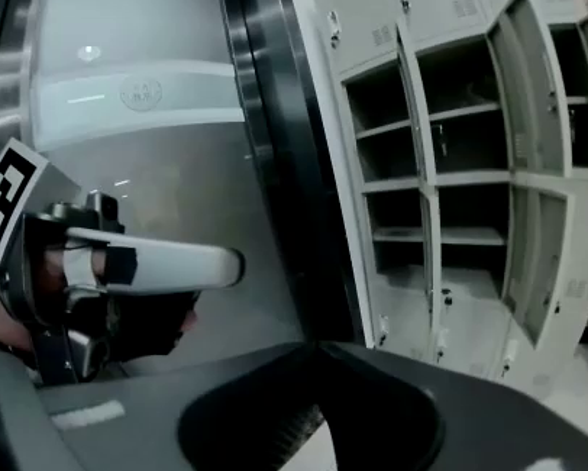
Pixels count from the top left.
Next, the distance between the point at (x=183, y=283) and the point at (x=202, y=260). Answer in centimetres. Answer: about 1.7 cm
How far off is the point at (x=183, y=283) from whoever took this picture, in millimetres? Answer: about 116 mm
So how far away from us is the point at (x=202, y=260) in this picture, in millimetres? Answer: about 123 mm
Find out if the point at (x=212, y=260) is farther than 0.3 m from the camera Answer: no
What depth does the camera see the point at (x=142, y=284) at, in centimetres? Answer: about 10.6 cm
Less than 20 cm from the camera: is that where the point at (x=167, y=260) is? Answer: yes
